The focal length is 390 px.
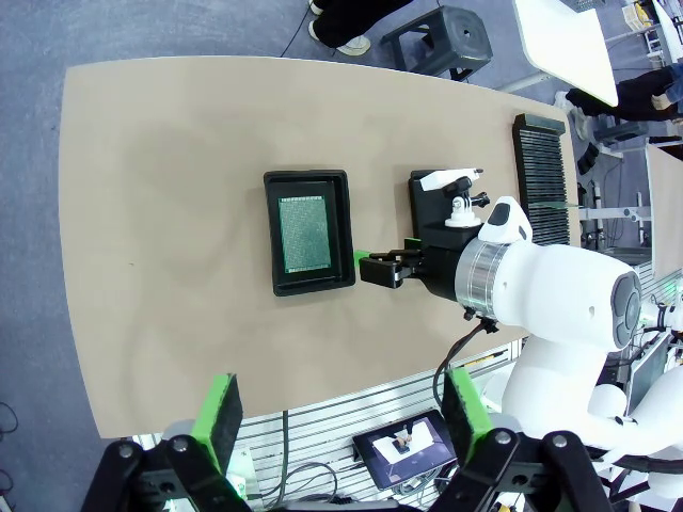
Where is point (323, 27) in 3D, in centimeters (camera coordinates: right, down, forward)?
(-7.3, -94.3, 135.2)

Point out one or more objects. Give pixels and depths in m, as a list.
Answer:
- tray (342, 228): 0.631 m

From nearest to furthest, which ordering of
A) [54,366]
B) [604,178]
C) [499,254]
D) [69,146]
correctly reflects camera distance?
[499,254]
[69,146]
[54,366]
[604,178]

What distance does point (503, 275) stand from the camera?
0.335 m

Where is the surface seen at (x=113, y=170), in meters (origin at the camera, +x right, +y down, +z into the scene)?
(-0.338, -0.135, 0.490)

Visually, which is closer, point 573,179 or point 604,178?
point 573,179

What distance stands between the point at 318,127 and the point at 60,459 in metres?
1.625

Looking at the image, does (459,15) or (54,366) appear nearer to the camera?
(54,366)

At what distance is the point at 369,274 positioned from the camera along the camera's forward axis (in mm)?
463

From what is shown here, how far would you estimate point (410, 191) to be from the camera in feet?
2.250

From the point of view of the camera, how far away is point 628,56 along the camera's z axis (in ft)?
9.537

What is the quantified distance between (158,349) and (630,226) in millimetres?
3860

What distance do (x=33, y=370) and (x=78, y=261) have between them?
3.606 ft

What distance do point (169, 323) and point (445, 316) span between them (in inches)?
20.45

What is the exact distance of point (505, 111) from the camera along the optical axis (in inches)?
31.81

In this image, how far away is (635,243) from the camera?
9.768ft

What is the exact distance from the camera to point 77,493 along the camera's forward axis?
1.152 m

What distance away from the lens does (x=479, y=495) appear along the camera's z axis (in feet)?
0.253
